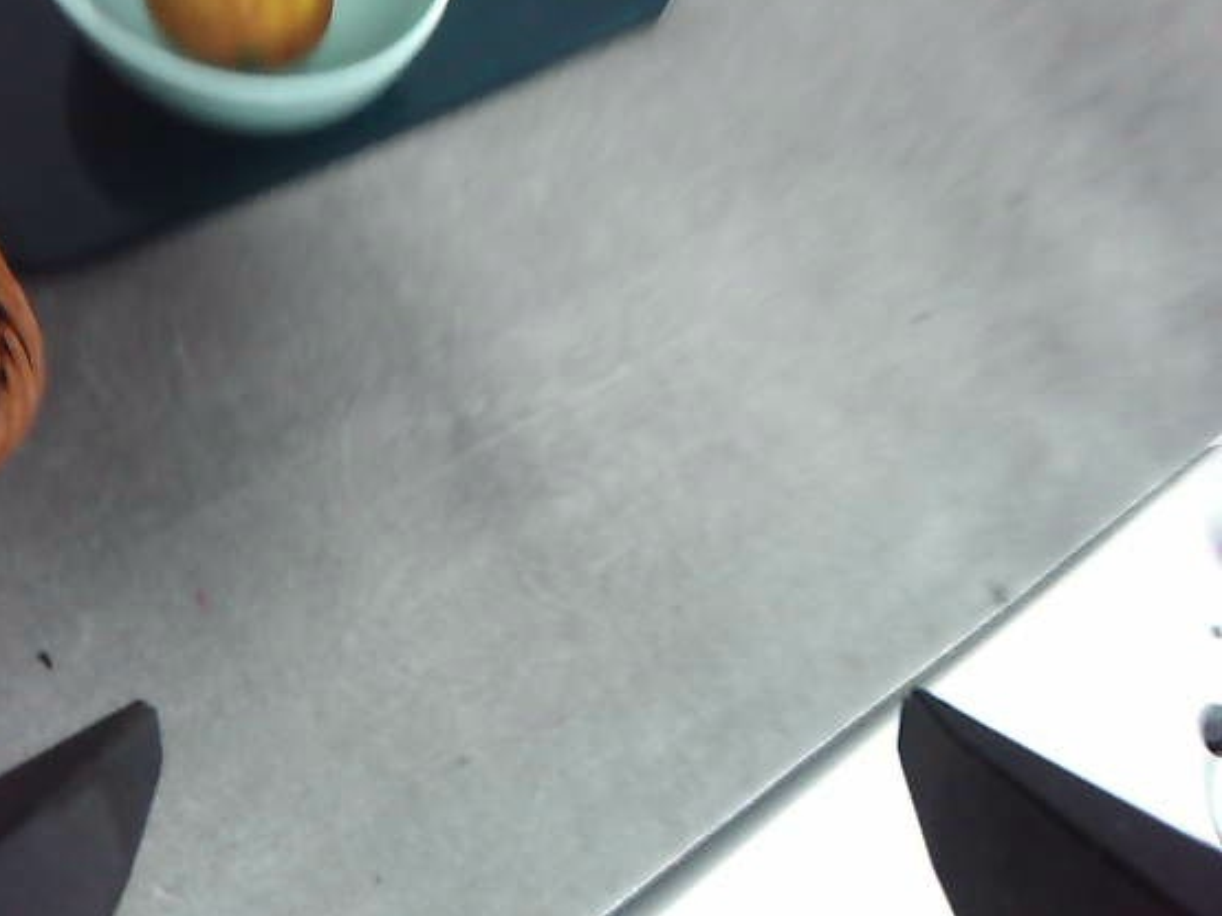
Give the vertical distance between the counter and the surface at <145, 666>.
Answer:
It's 0.0 inches up.
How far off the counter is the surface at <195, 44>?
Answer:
Its height is 1.2 inches.
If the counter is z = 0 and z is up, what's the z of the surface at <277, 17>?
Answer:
It's 1.5 inches up.
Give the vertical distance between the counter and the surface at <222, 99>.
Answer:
It's 1.8 inches up.
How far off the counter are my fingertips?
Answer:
The tips are 7.4 inches up.
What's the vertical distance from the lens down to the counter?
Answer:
It's 12.2 inches up.
